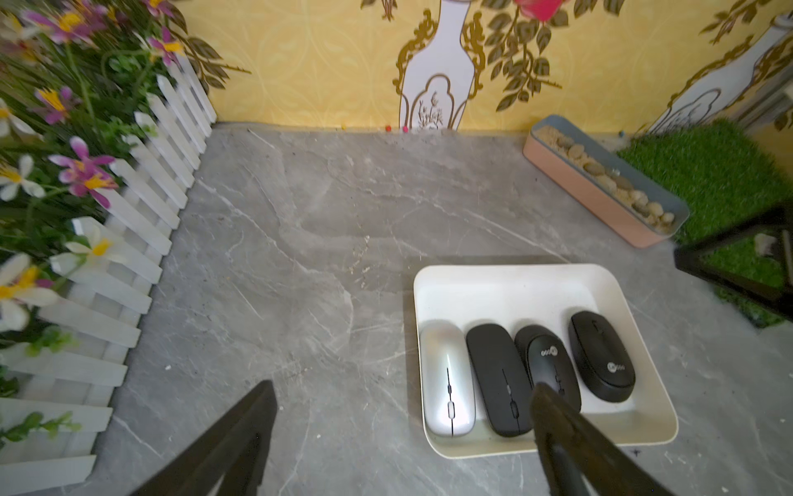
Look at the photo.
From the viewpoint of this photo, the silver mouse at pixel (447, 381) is 0.300 m away.
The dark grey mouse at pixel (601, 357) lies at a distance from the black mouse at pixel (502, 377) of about 0.122 m.
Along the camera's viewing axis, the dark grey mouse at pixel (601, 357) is 0.321 m out.
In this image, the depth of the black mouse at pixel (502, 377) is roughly 0.308 m.
